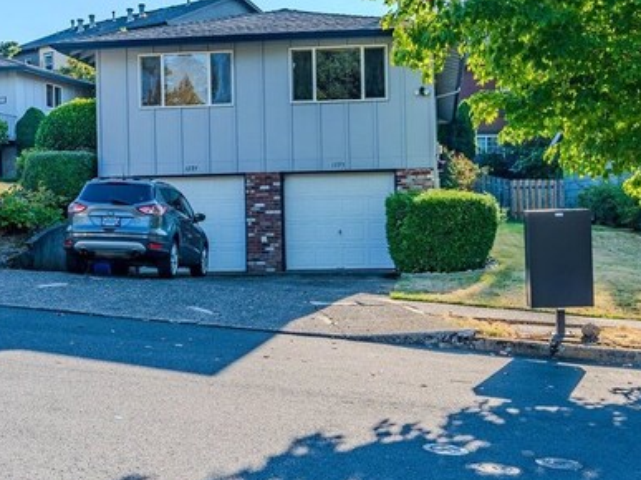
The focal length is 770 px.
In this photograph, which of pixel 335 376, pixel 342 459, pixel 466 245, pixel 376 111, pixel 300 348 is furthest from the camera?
pixel 376 111

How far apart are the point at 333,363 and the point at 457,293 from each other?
5.88 meters

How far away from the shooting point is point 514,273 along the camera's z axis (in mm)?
14829

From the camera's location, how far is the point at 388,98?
704 inches

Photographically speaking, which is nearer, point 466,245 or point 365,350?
point 365,350

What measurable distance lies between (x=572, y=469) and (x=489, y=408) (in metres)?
1.42

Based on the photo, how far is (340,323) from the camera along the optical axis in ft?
30.8

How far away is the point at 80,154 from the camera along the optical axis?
58.8 feet

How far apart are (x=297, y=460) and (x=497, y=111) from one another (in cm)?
597

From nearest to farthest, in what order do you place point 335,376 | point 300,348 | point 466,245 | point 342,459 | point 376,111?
point 342,459, point 335,376, point 300,348, point 466,245, point 376,111

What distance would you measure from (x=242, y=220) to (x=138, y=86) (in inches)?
161

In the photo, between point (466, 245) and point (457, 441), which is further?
point (466, 245)

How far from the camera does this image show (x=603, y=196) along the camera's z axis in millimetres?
23893

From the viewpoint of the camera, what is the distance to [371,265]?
712 inches

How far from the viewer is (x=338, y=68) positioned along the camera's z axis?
59.0 ft

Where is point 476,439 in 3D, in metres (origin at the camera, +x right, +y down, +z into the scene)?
(1.03, 1.32, 5.16)

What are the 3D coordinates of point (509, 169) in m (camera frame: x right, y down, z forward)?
(7.67, -2.87, 31.36)

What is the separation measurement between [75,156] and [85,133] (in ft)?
5.89

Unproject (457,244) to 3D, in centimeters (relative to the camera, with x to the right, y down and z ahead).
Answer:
(267, 8, 1499)

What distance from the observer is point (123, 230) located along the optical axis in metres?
12.3

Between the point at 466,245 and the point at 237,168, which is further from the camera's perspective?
the point at 237,168

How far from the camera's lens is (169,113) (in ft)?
59.7

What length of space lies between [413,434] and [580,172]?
19.5 feet
